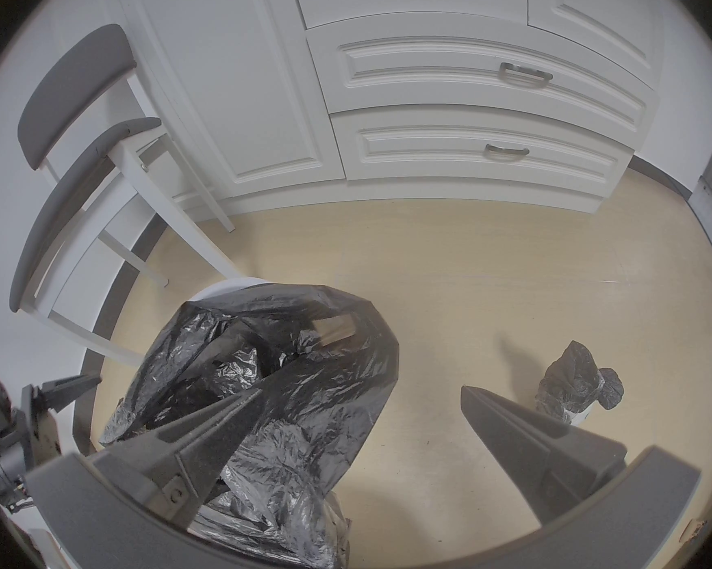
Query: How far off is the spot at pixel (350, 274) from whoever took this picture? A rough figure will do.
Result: 0.48 meters
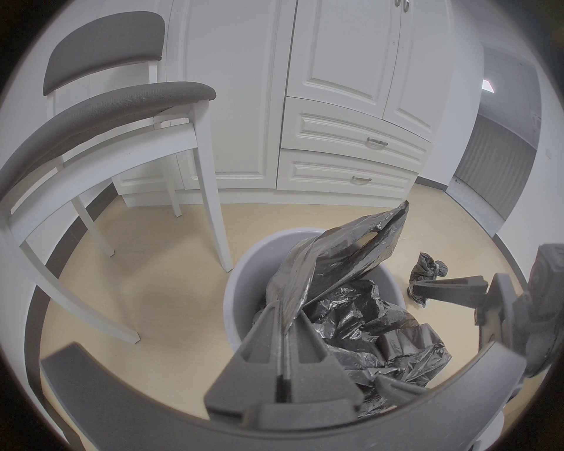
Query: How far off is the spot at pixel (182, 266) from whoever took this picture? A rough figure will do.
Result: 0.42 meters
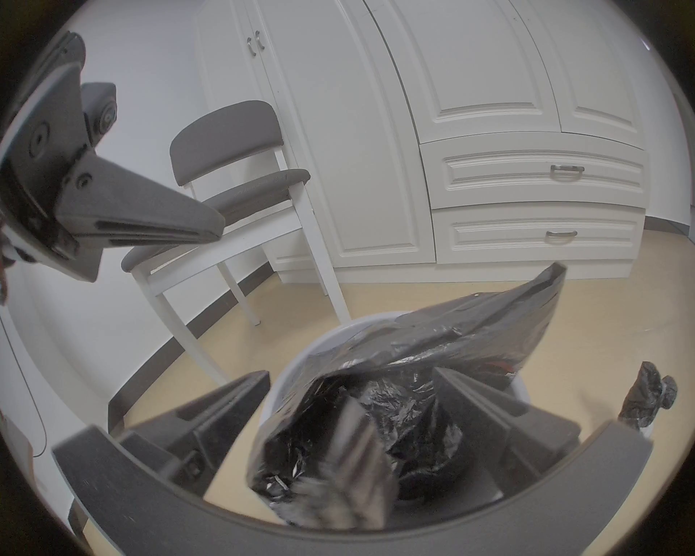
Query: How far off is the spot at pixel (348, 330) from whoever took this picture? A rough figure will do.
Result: 0.22 meters
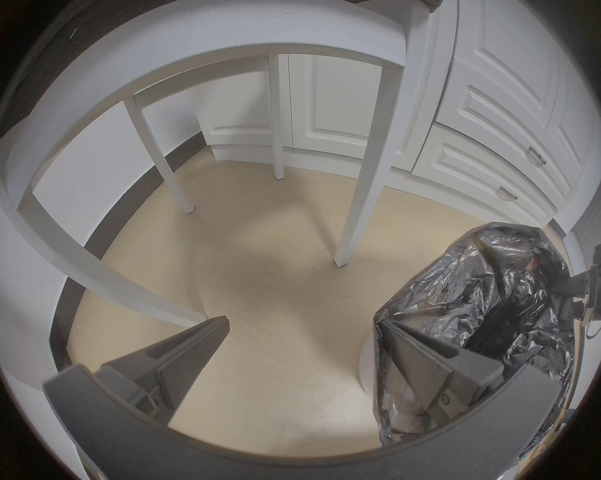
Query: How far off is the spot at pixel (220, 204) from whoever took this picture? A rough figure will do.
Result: 0.48 meters
